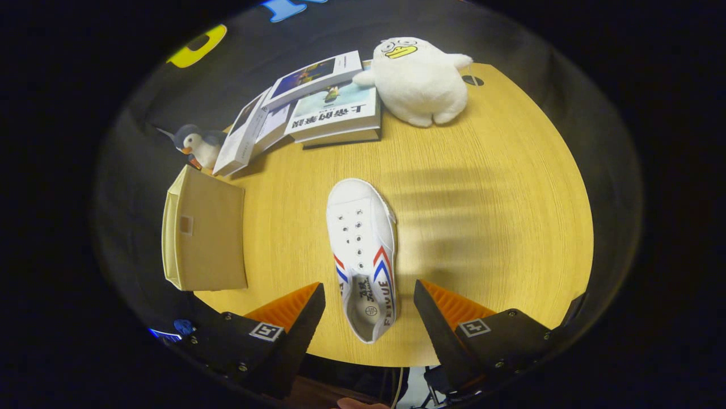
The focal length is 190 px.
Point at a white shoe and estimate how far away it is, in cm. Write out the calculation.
Location: (362, 250)
Edge pixels: (334, 265), (396, 255)
Size in pixels = sqrt((396 - 334)**2 + (265 - 255)**2) = 63 px
Real size ~ 7.8 cm
Depth = focal length * real size / size in pixels = 190 * 7.8 / 63 = 23.5 cm
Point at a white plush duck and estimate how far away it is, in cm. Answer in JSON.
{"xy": [419, 79], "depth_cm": 18.8}
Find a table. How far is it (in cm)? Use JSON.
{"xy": [488, 216], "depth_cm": 23.0}
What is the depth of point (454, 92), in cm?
19.6
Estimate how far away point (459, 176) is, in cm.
25.5
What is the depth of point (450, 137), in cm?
27.4
